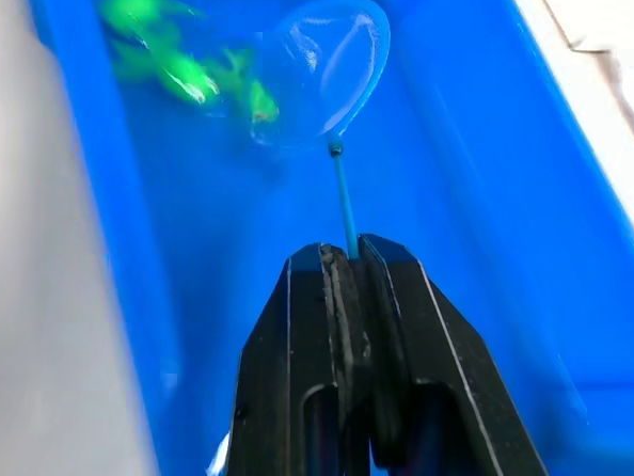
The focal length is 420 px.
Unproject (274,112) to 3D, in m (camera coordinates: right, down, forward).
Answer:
(-0.018, -0.054, 0.180)

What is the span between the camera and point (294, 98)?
0.176 metres

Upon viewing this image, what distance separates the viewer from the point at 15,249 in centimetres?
13.7

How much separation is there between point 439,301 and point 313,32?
13.7 centimetres

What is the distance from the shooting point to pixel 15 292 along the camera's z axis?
0.436ft

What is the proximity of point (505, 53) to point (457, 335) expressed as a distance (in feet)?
0.584

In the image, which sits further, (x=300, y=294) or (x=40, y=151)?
(x=40, y=151)

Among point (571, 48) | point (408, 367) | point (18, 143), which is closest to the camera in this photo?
point (408, 367)

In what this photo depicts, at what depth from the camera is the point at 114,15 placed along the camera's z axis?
164 mm

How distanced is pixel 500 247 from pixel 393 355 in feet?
0.540

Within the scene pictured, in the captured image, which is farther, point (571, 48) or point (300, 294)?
point (571, 48)

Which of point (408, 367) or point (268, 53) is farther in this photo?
point (268, 53)

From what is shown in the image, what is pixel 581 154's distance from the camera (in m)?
0.173

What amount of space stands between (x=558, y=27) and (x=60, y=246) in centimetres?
43.4

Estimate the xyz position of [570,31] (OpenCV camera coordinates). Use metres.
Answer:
(0.229, -0.187, 0.373)

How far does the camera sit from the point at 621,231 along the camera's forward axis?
0.542 feet

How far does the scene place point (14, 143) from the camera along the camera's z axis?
147mm

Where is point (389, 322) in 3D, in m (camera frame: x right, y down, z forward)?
(0.011, 0.013, 0.065)

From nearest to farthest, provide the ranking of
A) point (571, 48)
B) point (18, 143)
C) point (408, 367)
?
point (408, 367) → point (18, 143) → point (571, 48)

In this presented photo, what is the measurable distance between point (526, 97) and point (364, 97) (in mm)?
85

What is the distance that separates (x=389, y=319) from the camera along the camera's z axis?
0.214 ft

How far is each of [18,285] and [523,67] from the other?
219 mm

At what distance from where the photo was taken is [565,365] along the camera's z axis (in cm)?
18.5
